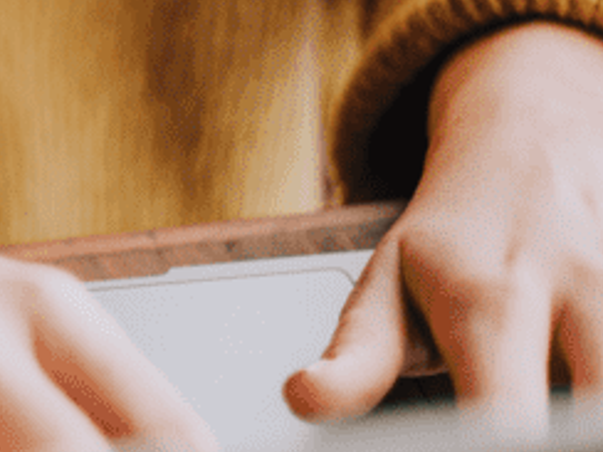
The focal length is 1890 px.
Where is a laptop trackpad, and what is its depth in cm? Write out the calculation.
Position in the image: (236, 347)
Edge pixels: (100, 300), (307, 364)
Apparent size = sqrt((307 - 100)^2 + (364 - 300)^2) = 217 px
Actual size ≈ 5.2 cm
Distance from the camera = focal length * actual size / apparent size = 1890 * 5.2 / 217 = 45.3 cm
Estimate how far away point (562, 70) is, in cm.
51.9
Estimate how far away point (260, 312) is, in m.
0.465
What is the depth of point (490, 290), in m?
0.438
